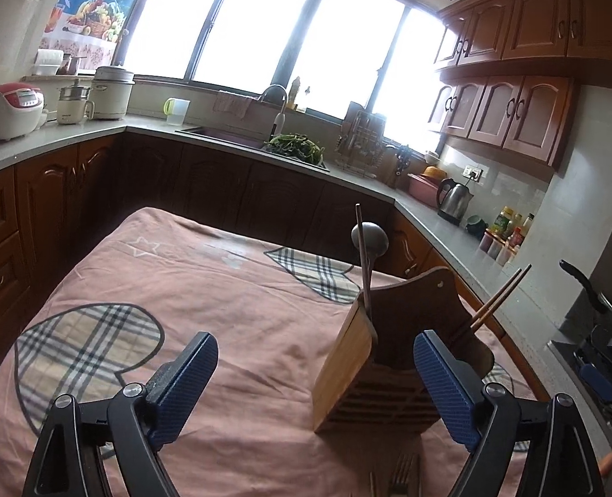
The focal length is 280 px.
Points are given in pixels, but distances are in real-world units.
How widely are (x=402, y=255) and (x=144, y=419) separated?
3.753 feet

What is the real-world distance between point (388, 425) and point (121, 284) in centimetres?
37.0

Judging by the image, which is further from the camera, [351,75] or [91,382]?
[351,75]

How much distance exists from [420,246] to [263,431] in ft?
3.069

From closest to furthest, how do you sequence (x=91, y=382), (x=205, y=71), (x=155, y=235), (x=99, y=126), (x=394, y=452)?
(x=91, y=382) → (x=394, y=452) → (x=155, y=235) → (x=99, y=126) → (x=205, y=71)

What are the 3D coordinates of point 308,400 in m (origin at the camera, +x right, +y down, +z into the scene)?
(0.002, 0.165, 0.270)

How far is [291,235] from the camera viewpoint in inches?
54.40

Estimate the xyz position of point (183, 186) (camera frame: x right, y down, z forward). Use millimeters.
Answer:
(-594, -302, 1231)

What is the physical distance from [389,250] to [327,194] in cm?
39.1

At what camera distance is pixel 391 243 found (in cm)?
122.8

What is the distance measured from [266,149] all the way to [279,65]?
0.794m

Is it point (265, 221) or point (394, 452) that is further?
point (265, 221)

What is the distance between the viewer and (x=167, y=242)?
0.439m

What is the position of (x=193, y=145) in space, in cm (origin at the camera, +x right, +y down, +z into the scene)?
(-52.1, -48.0, 114.6)

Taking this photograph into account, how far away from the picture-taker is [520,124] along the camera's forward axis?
829 mm

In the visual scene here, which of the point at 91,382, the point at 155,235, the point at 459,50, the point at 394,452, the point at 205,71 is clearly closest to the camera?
the point at 91,382

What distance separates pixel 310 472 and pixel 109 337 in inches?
9.80

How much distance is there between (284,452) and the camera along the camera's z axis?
204 millimetres

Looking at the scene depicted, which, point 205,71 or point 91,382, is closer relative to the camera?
point 91,382

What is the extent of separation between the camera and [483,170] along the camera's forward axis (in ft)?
4.581

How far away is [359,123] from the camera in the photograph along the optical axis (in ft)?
4.909

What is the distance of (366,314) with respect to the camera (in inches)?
8.78

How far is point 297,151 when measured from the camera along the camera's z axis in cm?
139.7
